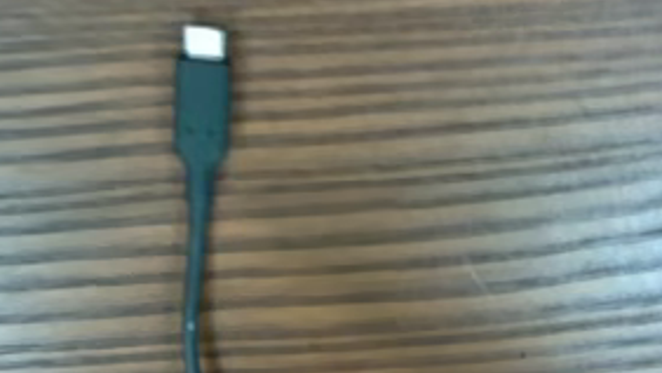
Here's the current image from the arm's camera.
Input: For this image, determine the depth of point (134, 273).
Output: 181 millimeters
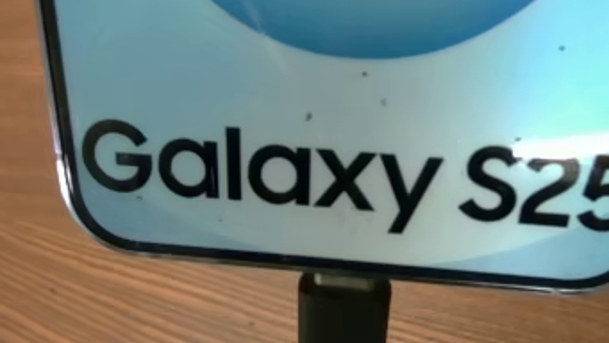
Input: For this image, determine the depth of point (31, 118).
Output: 515 millimeters
